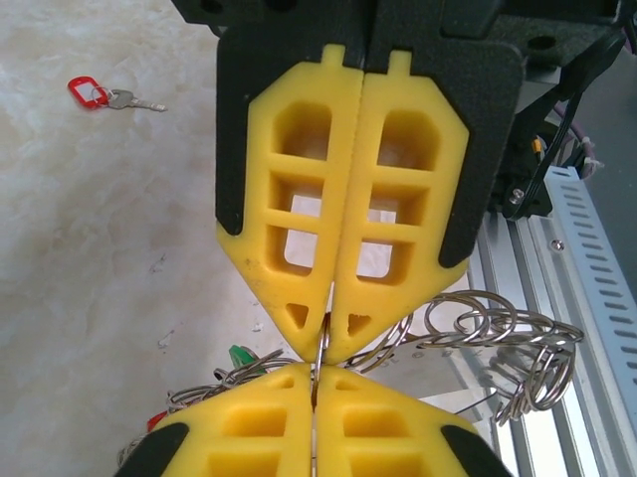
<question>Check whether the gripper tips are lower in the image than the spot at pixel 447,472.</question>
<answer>No.</answer>
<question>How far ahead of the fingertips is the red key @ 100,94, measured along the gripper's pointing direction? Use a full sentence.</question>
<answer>The along-axis distance from the fingertips to the red key @ 100,94 works out to 28.9 cm.</answer>
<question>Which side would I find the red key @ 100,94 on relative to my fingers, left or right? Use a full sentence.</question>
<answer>Horizontally, the red key @ 100,94 is offset from the gripper to the left.</answer>
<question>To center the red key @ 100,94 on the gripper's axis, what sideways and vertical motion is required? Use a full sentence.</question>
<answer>The alignment correction needed for the red key @ 100,94 in the tool frame is 18.8 cm left and 3.9 cm up.</answer>
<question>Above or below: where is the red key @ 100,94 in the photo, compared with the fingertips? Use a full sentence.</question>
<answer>The red key @ 100,94 appears above the fingertips in the photo.</answer>
